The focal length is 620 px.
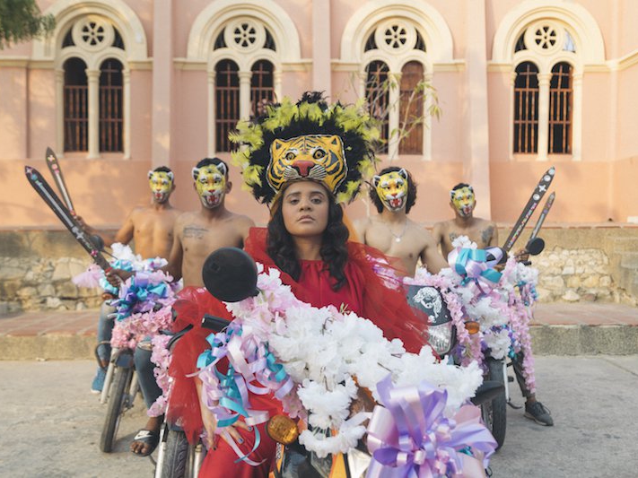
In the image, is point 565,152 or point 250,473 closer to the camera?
point 250,473

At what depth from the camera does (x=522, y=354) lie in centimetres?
552

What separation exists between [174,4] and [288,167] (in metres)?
11.6

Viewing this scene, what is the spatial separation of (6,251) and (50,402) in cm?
468

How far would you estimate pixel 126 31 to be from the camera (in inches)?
511

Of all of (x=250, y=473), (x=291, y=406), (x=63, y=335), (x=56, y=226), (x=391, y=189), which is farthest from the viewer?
(x=56, y=226)

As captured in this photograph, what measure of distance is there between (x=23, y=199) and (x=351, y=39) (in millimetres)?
7629

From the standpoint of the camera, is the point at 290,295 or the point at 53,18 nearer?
the point at 290,295

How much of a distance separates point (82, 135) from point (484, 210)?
8.66m

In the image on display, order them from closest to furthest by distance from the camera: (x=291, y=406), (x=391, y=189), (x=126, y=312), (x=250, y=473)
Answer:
(x=291, y=406), (x=250, y=473), (x=126, y=312), (x=391, y=189)

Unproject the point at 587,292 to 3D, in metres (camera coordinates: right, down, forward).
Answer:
(4.28, 0.86, 10.04)

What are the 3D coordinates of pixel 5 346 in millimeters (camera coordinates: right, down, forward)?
(-3741, 1286, 7351)

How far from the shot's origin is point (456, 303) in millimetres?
4304

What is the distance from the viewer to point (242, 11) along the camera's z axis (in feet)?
43.0

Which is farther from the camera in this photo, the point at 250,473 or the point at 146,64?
the point at 146,64

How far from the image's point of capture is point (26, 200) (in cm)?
1284

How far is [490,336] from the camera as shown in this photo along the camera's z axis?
477cm

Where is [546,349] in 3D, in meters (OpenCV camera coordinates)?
(2.82, 1.37, 7.79)

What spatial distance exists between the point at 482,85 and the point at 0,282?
9.73m

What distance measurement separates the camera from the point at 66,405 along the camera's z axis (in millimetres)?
5629

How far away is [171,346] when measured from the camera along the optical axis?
9.89 feet

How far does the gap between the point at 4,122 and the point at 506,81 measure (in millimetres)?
10605

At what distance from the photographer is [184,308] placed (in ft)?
7.56
